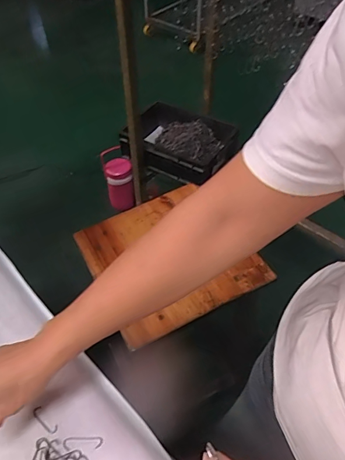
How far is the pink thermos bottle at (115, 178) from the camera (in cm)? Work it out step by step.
Edges: (112, 146), (126, 210)
Real size ≈ 27.1 cm
Size in pixels = √((126 − 112)² + (210 − 146)²) = 66 px
Focal length ≈ 390 px
Depth = focal length × real size / size in pixels = 390 × 27.1 / 66 = 160.1 cm
